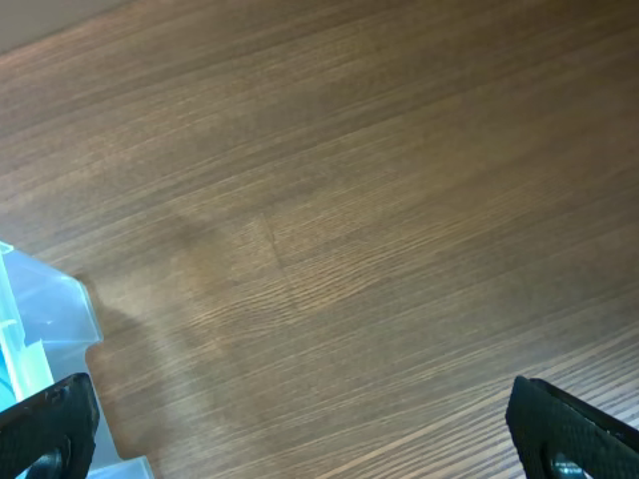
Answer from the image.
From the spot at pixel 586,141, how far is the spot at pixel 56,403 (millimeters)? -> 455
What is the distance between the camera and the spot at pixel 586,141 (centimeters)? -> 40.1
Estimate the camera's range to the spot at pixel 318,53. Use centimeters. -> 43.6
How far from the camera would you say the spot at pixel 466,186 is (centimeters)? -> 39.4
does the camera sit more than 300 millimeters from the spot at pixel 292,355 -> yes
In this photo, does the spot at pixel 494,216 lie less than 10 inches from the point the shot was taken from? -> no
